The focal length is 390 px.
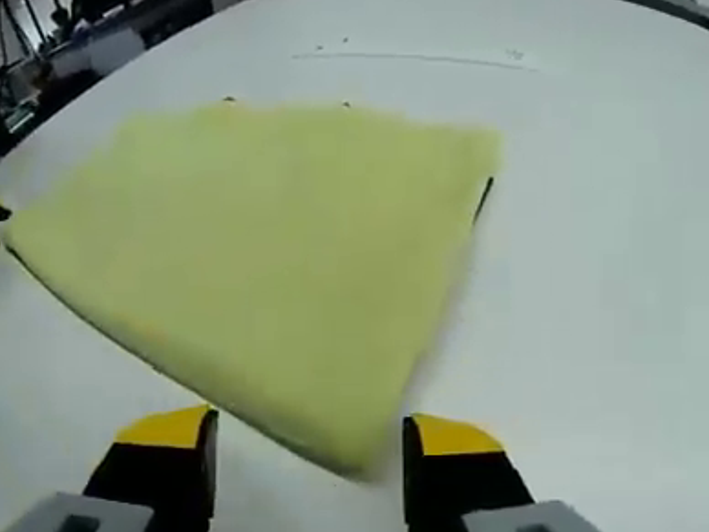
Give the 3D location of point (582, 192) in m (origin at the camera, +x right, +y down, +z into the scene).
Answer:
(0.133, -0.039, 0.193)

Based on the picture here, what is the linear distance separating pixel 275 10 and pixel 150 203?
2.037 ft

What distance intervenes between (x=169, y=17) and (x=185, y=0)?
0.531 ft

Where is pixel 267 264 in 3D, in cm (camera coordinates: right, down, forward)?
(-4.2, -0.1, 18.3)

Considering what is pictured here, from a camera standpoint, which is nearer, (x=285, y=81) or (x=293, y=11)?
(x=285, y=81)

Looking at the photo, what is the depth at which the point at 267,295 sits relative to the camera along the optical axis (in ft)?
0.56

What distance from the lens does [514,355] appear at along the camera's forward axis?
5.55 inches

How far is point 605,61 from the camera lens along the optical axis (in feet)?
1.04

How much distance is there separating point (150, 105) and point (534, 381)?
1.518ft

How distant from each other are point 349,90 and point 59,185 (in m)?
0.29

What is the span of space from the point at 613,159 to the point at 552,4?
50.6 centimetres

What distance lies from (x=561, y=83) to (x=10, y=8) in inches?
284.79

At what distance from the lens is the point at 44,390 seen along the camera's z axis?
147 mm

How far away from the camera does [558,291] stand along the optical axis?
15.6 cm

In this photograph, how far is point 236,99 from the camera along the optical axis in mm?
334

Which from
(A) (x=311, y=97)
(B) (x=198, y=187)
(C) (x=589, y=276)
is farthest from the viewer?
(A) (x=311, y=97)

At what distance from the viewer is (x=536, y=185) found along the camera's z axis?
201 millimetres

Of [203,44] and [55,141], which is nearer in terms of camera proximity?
[55,141]

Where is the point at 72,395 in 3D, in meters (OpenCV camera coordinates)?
(-0.135, 0.068, 0.145)

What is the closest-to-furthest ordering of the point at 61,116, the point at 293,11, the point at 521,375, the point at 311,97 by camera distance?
the point at 521,375
the point at 311,97
the point at 61,116
the point at 293,11

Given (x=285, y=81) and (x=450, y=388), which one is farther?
(x=285, y=81)

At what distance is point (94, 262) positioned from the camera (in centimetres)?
20.5

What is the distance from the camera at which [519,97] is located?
0.27 meters
